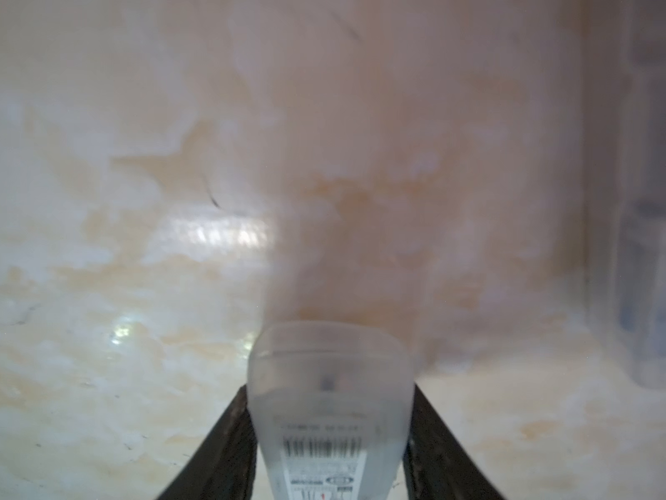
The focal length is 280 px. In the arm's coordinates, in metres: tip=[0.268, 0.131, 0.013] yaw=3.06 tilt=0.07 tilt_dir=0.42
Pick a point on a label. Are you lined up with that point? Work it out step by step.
Label: pixel (324, 455)
Spot straight below the gripper: (332, 402)
Error right in the picture ≈ -0.001 m
Error up in the picture ≈ 0.008 m, after correcting for the viewing angle (in raw pixels, the point is below the landing spot)
Picture right, in the arm's axes = (cos(yaw), sin(yaw)) = (cos(3.06), sin(3.06)) = (-0.997, 0.082)
Picture up, in the arm's axes = (-sin(yaw), cos(yaw)) = (-0.082, -0.997)
Move = error right · picture right + error up · picture up = -0.001 · (-0.997, 0.082) + 0.008 · (-0.082, -0.997) = (0.000, -0.008) m
Target = tip + move = (0.268, 0.131) + (0.000, -0.008) = (0.268, 0.123) m
Length of the move = √(0.000² + (-0.008)²) = 0.008 m
Lined up (within 0.02 m)? 0.008 < 0.02, so yes
